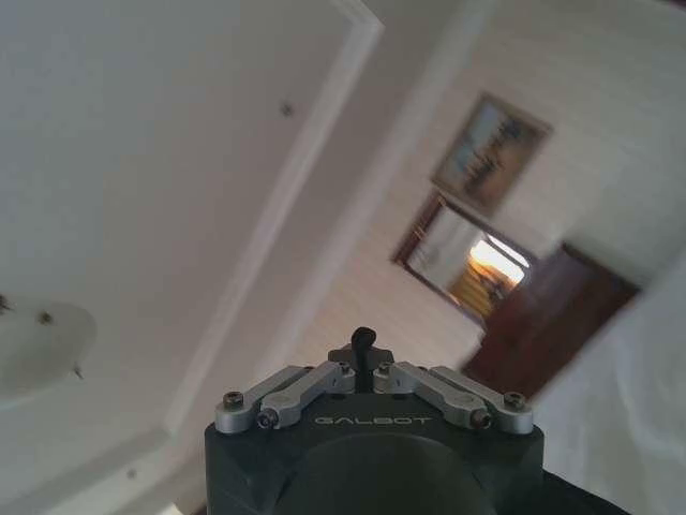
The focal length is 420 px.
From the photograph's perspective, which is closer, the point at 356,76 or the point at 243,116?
the point at 243,116

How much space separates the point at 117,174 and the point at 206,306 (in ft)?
4.686

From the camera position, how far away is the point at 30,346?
217.7 centimetres

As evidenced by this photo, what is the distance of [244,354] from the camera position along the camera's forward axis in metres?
4.057

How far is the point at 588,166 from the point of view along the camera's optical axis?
2.990m

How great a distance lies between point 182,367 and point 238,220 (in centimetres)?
141.2

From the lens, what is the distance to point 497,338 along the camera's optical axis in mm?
2953

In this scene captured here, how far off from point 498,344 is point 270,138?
2095 mm

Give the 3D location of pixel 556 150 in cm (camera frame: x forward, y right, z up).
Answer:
(307.9, 160.9, 81.7)

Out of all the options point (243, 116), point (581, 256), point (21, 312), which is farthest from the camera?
point (581, 256)

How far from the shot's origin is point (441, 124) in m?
3.466

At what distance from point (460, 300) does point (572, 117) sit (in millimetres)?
1601

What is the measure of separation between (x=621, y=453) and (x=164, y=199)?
7.371 ft

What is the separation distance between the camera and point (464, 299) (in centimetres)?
346.8

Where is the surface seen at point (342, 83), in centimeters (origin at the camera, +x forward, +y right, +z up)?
(276.7, 2.6, 117.8)

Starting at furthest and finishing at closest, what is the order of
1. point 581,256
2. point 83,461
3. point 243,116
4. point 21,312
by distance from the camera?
point 83,461 → point 581,256 → point 243,116 → point 21,312

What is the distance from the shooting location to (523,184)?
3.209 m

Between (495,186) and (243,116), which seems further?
(495,186)

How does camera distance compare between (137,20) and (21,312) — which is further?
(21,312)

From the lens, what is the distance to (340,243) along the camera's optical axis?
12.935ft

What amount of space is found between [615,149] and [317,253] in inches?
96.51

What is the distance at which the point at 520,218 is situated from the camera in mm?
3239

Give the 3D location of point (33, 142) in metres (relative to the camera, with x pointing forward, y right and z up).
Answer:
(1.630, -1.194, 0.468)
